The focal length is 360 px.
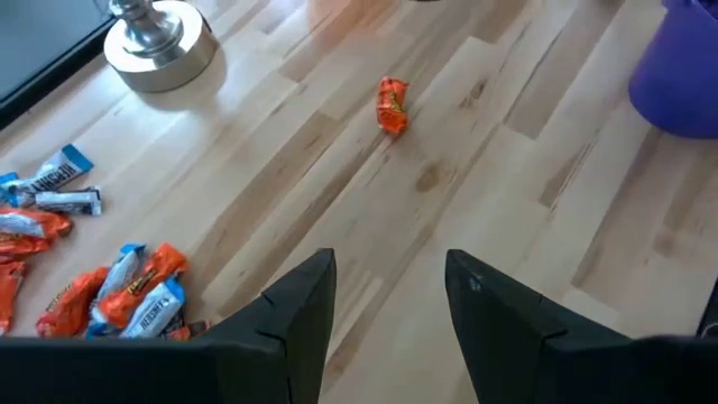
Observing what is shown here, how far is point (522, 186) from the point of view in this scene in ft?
1.18

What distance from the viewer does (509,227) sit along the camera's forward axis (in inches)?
13.52

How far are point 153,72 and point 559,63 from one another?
1.570 feet

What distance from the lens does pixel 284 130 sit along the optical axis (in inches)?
16.25

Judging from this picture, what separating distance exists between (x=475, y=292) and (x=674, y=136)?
0.42 metres

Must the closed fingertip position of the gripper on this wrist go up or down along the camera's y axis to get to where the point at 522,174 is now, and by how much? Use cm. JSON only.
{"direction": "up", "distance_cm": 5.0}

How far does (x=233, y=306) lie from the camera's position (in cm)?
33.3

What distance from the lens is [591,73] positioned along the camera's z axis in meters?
0.41

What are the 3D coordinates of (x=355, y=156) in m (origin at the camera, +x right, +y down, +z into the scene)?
(-0.007, -0.052, 0.391)

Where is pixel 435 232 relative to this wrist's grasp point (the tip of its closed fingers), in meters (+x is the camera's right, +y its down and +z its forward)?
(0.061, 0.007, 0.238)

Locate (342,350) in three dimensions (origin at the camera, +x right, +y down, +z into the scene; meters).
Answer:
(-0.016, 0.125, 0.311)

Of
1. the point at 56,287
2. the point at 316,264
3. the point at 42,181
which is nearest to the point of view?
the point at 316,264

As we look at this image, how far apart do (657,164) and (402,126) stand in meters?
0.26

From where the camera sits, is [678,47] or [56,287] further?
[56,287]

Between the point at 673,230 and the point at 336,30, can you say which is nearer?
the point at 673,230

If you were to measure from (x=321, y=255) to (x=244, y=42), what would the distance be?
46.9 cm

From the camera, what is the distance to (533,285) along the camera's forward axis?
319 millimetres

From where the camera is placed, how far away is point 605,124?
381 mm

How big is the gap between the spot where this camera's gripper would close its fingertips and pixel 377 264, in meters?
0.23

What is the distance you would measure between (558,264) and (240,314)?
12.92 inches

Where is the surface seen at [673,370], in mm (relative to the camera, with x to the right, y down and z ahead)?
(34, 18, 39)

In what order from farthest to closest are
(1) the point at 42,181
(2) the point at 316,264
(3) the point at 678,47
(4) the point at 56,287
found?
(1) the point at 42,181
(4) the point at 56,287
(3) the point at 678,47
(2) the point at 316,264

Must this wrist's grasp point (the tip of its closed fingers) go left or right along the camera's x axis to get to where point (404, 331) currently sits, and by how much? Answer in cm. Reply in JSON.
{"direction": "right", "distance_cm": 2.7}

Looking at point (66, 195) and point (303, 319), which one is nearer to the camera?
point (303, 319)

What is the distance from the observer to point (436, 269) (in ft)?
1.09

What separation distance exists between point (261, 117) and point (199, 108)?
8.3 cm

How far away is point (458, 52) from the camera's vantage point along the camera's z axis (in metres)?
0.44
